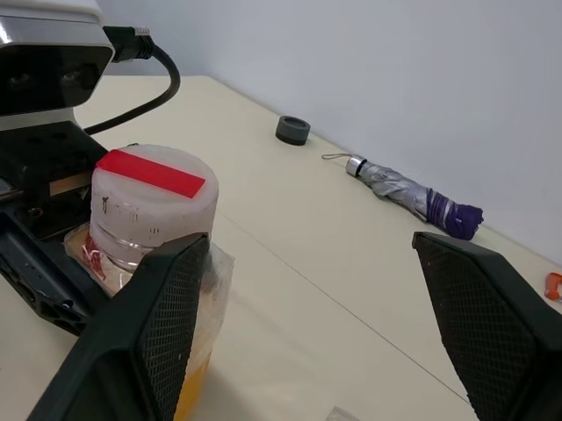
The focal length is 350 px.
Q1. Depth of pixel (448,287) from the viewer? Round it.
A1. 8 cm

Q2. Which one's further back, pixel (258,249) or pixel (126,31)?
A2. Pixel (258,249)

Q3. distance camera pixel (356,338)
Round it.
A3. 32 cm

Q4. Which object has the greater depth, pixel (452,246) or pixel (118,278)?
A4. Pixel (118,278)

Q5. depth from camera for pixel (162,374)
Round it.
A5. 6 cm

Q6. how far pixel (258,249) from pixel (452,246)
Round it.
A6. 31 cm

